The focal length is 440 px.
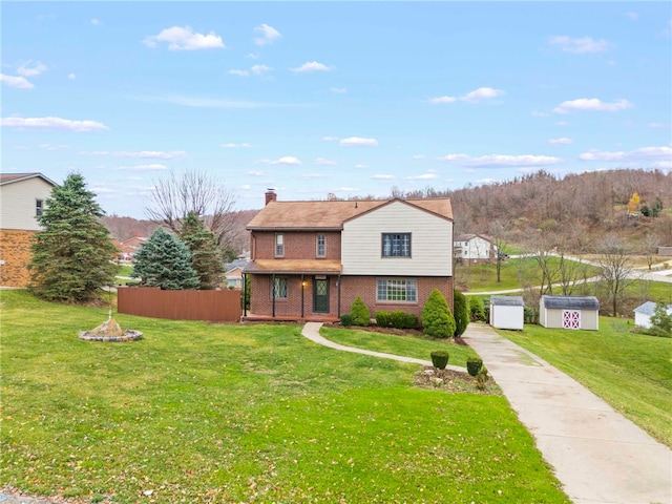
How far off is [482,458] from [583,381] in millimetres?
8703

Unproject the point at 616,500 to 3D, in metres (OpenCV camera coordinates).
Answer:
(4.20, 3.72, 6.55)

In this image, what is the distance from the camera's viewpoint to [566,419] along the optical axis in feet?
33.4

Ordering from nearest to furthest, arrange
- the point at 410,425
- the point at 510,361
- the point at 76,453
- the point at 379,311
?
the point at 76,453
the point at 410,425
the point at 510,361
the point at 379,311

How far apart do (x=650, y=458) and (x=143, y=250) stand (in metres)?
27.8

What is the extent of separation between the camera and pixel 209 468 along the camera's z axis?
23.0 feet

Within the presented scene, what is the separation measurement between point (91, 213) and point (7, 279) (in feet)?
24.9

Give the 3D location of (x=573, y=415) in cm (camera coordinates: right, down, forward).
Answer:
(571, 392, 1052)

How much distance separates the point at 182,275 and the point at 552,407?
24.3m

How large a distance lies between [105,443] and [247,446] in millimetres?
2475

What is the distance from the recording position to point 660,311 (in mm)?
32719

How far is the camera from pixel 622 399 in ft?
41.9

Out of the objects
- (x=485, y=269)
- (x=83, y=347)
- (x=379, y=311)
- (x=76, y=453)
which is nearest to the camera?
(x=76, y=453)

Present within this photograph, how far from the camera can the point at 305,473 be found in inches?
274

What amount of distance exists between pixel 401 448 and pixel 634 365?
20098mm

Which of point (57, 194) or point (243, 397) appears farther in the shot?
point (57, 194)

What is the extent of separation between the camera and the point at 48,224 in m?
22.9

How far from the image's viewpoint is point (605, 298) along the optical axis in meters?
49.8

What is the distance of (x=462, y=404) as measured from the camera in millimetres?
10461

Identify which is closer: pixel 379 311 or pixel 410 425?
pixel 410 425

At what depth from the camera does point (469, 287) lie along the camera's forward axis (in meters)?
61.2

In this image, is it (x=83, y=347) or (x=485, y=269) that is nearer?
(x=83, y=347)

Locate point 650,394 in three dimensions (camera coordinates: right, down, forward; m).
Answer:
(11.72, 5.30, 16.33)
